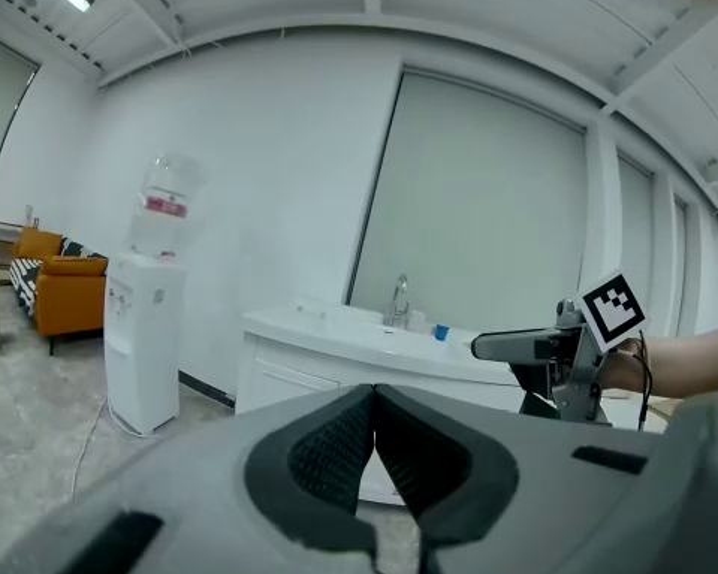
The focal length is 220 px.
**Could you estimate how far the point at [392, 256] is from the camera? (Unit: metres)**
1.3 m

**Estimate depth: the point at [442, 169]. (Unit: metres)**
1.3 m

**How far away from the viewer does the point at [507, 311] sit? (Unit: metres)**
1.2 m

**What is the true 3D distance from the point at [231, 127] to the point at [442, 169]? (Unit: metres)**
1.4 m

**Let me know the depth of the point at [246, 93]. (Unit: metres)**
1.2 m

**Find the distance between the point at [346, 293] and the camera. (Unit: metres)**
1.2 m

